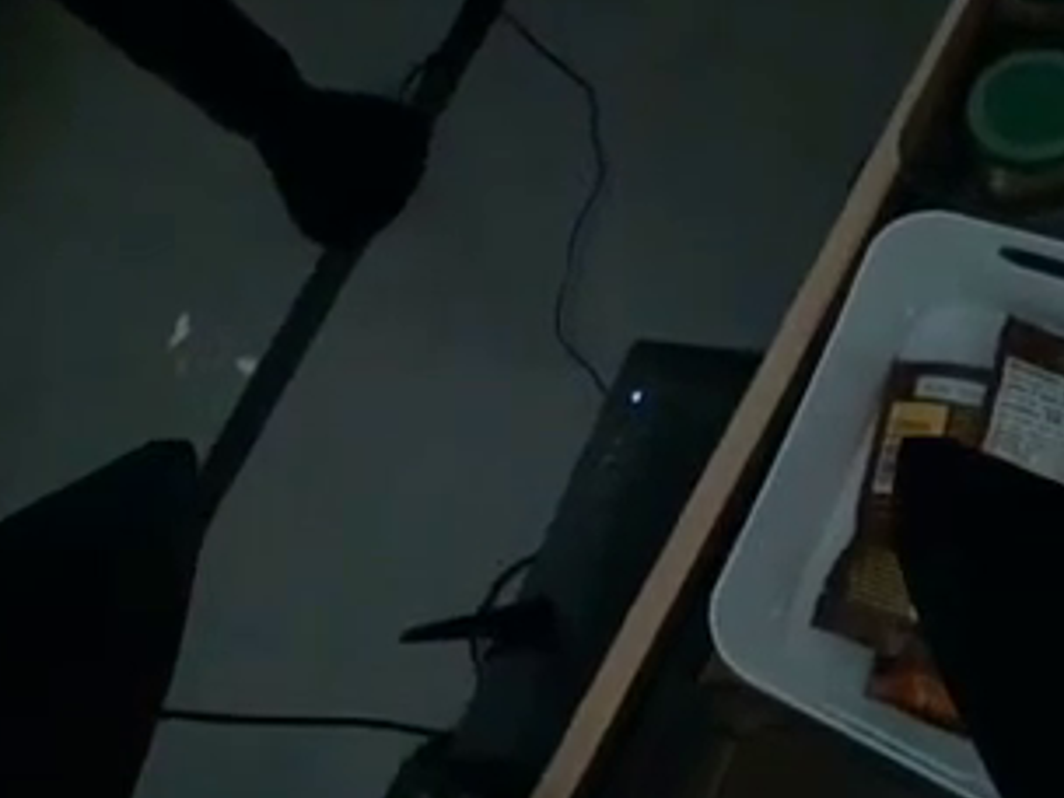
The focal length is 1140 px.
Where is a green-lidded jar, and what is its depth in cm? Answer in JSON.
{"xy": [1034, 96], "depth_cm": 40.9}
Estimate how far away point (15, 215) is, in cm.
234.0
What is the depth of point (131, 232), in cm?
215.5
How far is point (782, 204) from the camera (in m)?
1.542
